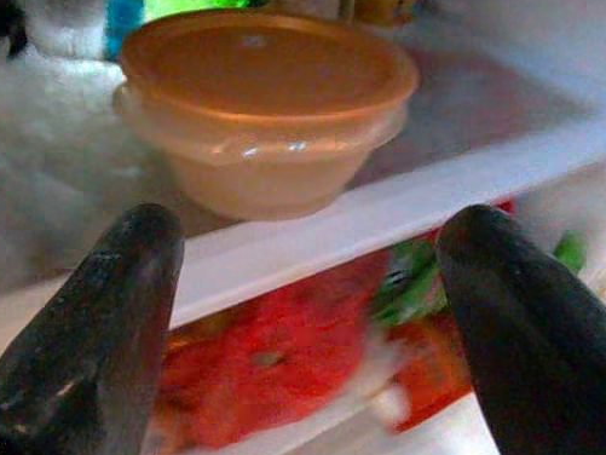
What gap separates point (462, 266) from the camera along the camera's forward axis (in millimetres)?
92

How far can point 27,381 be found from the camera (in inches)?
2.20

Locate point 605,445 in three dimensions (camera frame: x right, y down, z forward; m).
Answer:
(0.035, 0.025, 0.059)

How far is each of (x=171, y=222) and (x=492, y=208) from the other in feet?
0.205

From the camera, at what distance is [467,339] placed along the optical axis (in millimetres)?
92

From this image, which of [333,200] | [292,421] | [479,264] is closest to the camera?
[479,264]

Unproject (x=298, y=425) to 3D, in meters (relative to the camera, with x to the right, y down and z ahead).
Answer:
(-0.003, 0.127, 0.318)

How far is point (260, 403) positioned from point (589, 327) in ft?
0.834

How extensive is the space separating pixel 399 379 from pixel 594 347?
11.44 inches

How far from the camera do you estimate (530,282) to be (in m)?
0.074

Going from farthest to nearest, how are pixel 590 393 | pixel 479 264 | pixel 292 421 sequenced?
1. pixel 292 421
2. pixel 479 264
3. pixel 590 393

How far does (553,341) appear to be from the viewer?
66 millimetres

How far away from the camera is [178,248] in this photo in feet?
0.311

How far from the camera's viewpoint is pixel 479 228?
0.091 meters

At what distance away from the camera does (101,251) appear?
7.7 centimetres

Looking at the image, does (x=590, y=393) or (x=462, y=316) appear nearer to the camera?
(x=590, y=393)

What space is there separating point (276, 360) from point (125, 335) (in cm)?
23.0

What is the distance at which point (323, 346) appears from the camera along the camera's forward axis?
296 mm

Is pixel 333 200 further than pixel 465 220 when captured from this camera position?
Yes

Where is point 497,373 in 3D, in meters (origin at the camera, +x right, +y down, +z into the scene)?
(0.031, 0.023, 0.081)

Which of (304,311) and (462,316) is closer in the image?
(462,316)

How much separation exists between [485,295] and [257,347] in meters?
0.211

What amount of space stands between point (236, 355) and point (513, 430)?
0.215 metres
